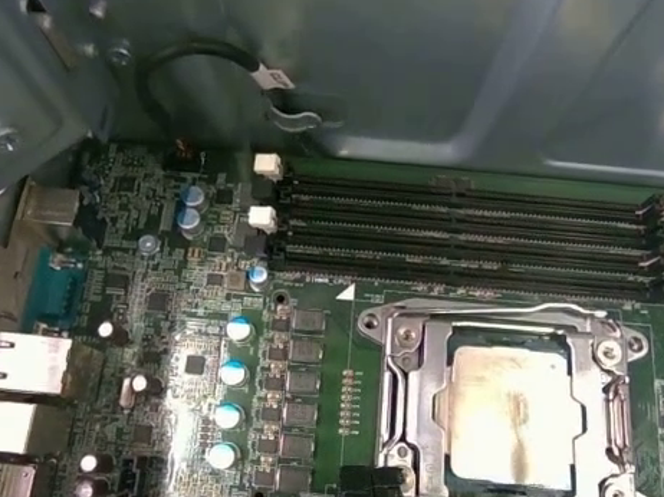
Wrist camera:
**How much distance lies between point (505, 266) and the grey case wall near (380, 39), point to point? Report lengths in centimeters. Round it. Spell it out.**
Nine centimetres

**Tell me the distance between the camera and point (633, 428). Report lengths in centimeters. Round it. Spell it out.**
Nineteen centimetres

**For this image, determine the depth of the cpu cover near (398, 389). Report lengths in centimeters. Round it. Spell it out.**
Nineteen centimetres

**Say the depth of the grey case wall near (380, 39). Report lengths in centimeters. Round it. Spell it out.**
Sixteen centimetres

**Depth-wise, which is further back, point (125, 229) or point (518, 434)?**
Point (125, 229)

**How far away from the viewer does point (539, 7) sit? Report lengths in centimeters. Round it. Spell it out.**
Fourteen centimetres

**farther from camera: point (223, 229) or point (151, 32)?**
Point (223, 229)

**What distance is point (505, 266) from the camera at? Report lengths in centimeters. Round it. Spell it out.**
Twenty-one centimetres

